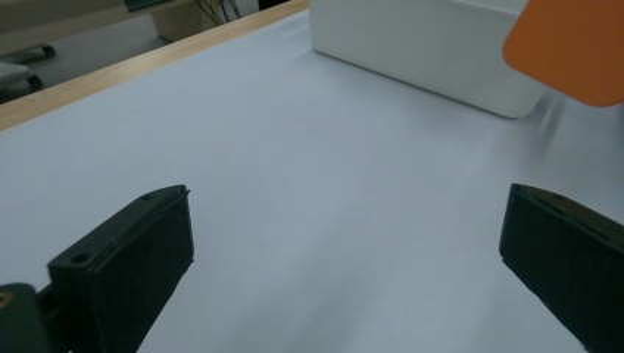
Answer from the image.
**Question:** Which has the larger distance to the camera, the spot at (119, 50) or the spot at (227, 312)?
**Answer:** The spot at (119, 50)

**Question:** Depth reading at the spot at (192, 131)?
**Answer:** Roughly 11.6 in

**Question:** From the camera, how far is the spot at (167, 47)?
**Answer:** Roughly 18.2 in

**Question:** which is nearer, the spot at (117, 128) or the spot at (224, 314)
**Answer:** The spot at (224, 314)

**Question:** What distance is the spot at (106, 105) from the camera at?
**Answer:** Roughly 12.7 in

**Question:** Using depth, how far is the spot at (224, 314) from the spot at (117, 128)?
**Answer:** Roughly 8.5 in

